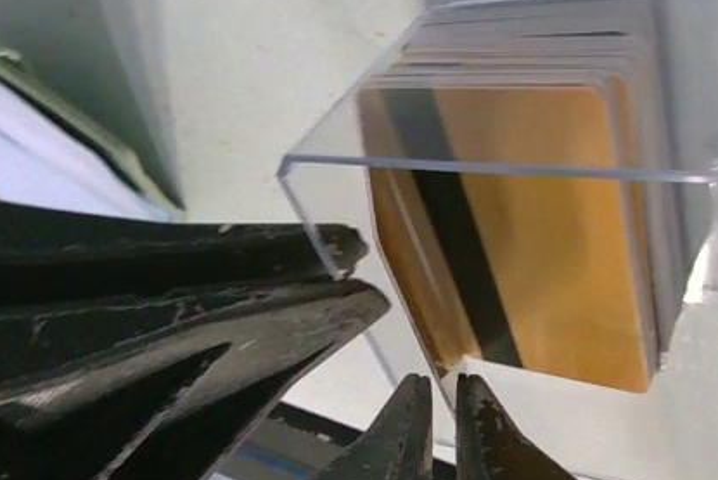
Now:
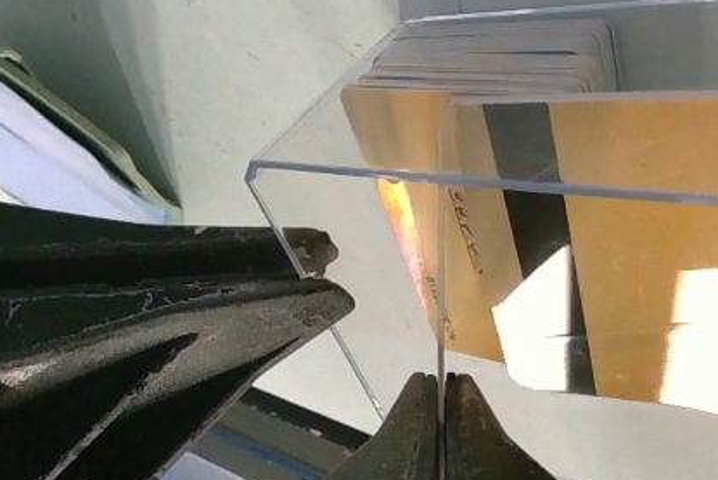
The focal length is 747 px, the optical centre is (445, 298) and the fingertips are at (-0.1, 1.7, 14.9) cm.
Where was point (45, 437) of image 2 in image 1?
[74, 460]
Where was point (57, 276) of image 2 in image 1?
[82, 286]
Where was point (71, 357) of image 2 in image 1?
[100, 375]
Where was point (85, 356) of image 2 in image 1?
[115, 372]
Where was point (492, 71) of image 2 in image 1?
[531, 55]
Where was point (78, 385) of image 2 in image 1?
[107, 403]
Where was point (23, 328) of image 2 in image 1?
[50, 346]
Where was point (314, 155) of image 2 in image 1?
[345, 147]
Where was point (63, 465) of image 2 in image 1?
out of view
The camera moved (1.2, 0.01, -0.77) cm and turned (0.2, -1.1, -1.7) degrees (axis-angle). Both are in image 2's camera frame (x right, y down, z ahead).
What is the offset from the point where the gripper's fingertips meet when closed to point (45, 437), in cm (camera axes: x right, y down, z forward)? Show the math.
Match in image 1: (74, 460)
Lens distortion: small
Without the rotation = (74, 460) rotated by (-0.2, 1.1, 1.7) degrees = (87, 450)
Shift in x = 87 - 45 = 42 px
Pixels from centre = 87 - 445 = -358 px
Depth = (focal length * move right - pixels from centre * move ahead) / shift = (747 * 1.2 - (-358) * (-0.77)) / 42 = (896.4 - 275.66) / 42 = 620.74 / 42 = 14.8 cm
Right of the camera = (x - centre x) * depth / focal length = (45 - 445) * 14.8 / 747 = -7.9 cm
Down from the camera = (y - centre y) * depth / focal length = (437 - 298) * 14.8 / 747 = 2.8 cm
Offset = (right, down, depth) - fingertips = (-7.9, 2.8, 14.8) - (-0.1, 1.7, 14.9) = (-7.8, 1.1, -0.1) cm
Between the fingers? no
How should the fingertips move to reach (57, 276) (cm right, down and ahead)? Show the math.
Match in image 1: (82, 286)
Lens distortion: small
Without the rotation = (82, 286) rotated by (-0.2, 1.1, 1.7) degrees = (100, 278)
Shift in x = 100 - 57 = 43 px
Pixels from centre = 100 - 445 = -345 px
Depth = (focal length * move right - pixels from centre * move ahead) / shift = (747 * 1.2 - (-345) * (-0.77)) / 43 = (896.4 - 265.65) / 43 = 630.75 / 43 = 14.7 cm
Right of the camera = (x - centre x) * depth / focal length = (57 - 445) * 14.7 / 747 = -7.6 cm
Down from the camera = (y - centre y) * depth / focal length = (276 - 298) * 14.7 / 747 = -0.4 cm
Offset = (right, down, depth) - fingertips = (-7.6, -0.4, 14.7) - (-0.1, 1.7, 14.9) = (-7.5, -2.1, -0.2) cm
Between the fingers? no
